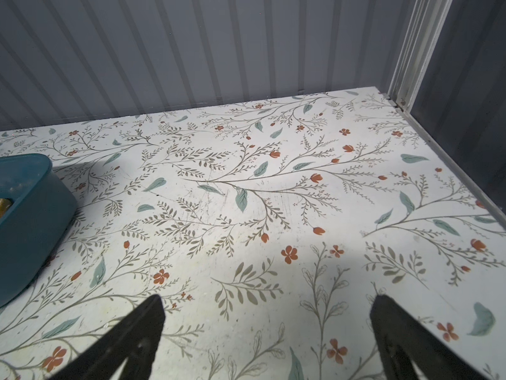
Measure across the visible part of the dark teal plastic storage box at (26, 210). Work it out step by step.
Physical size ≈ 13.9 cm
Edges: (26, 154), (26, 285)
Apparent size = 285 − 154 = 131 px
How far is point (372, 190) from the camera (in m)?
0.257
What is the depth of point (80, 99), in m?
0.422
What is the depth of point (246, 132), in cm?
36.6
